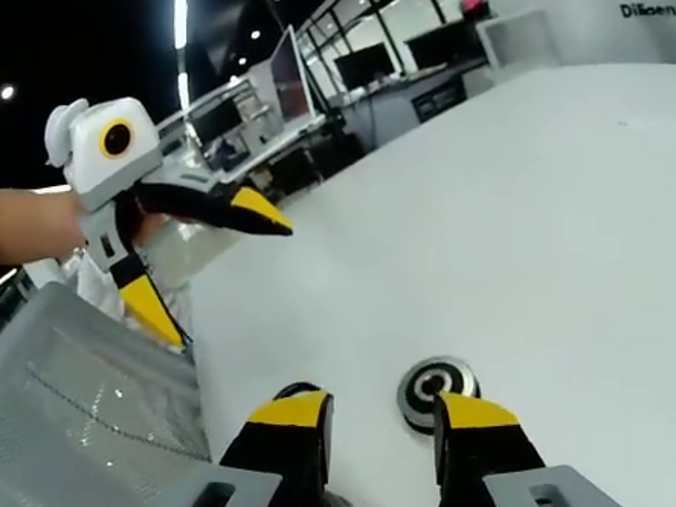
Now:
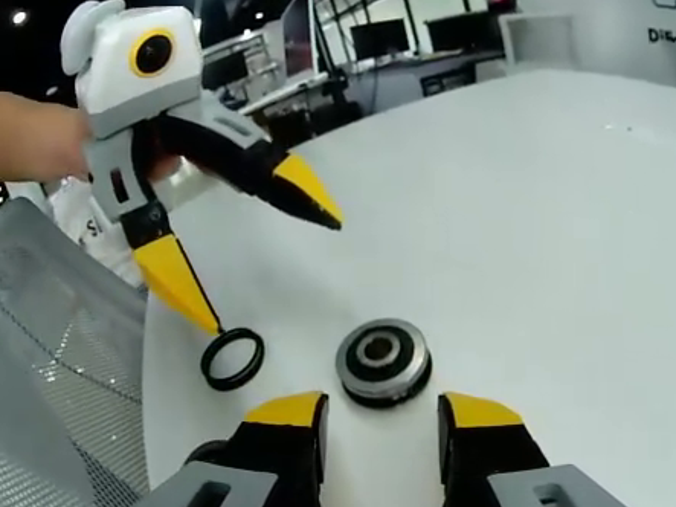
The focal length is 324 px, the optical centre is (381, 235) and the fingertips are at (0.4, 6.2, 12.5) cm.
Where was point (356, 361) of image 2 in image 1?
[414, 396]
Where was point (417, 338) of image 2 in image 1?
[464, 370]
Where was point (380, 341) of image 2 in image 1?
[435, 378]
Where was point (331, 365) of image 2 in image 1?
[393, 401]
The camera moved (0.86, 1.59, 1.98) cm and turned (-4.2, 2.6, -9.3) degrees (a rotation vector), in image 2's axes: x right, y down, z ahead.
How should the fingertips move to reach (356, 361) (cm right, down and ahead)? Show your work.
Same point in image 1: (414, 396)
Lens distortion: too large to triangulate
Depth by eye: about 13.6 cm
Right of the camera: about -1.1 cm
Down from the camera: about 5.5 cm
From the fingertips = (right, down, depth) - fingertips = (-1.1, 5.5, 13.6) - (0.4, 6.2, 12.5) = (-1.5, -0.7, 1.1) cm
Would the fingertips close on that exact spot? maybe
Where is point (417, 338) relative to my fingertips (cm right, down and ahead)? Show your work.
Same point in image 1: (464, 370)
Lens distortion: too large to triangulate
Depth by eye: about 13.9 cm
Right of the camera: about 1.6 cm
Down from the camera: about 4.6 cm
From the fingertips = (right, down, depth) - fingertips = (1.6, 4.6, 13.9) - (0.4, 6.2, 12.5) = (1.2, -1.6, 1.4) cm
Would the fingertips close on that exact spot? maybe
